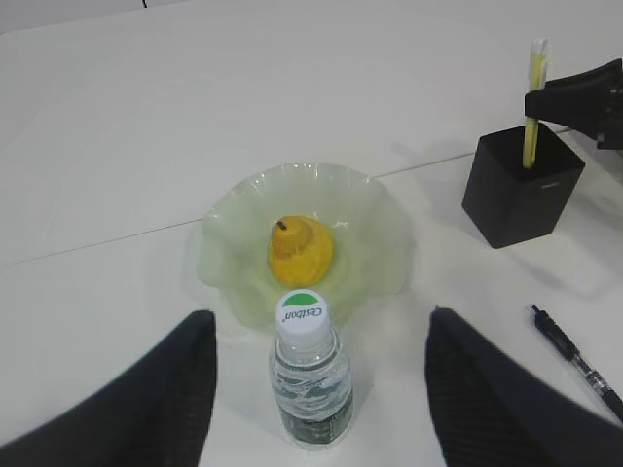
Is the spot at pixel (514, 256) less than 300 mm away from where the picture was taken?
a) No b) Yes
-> a
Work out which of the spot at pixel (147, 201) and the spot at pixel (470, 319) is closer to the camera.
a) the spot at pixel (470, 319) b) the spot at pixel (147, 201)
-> a
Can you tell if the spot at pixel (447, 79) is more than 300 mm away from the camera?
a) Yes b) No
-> a
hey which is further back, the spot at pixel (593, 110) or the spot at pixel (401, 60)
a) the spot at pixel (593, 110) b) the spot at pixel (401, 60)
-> b
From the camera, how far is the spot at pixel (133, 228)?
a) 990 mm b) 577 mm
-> b
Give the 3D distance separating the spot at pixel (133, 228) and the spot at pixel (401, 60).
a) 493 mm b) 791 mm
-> a
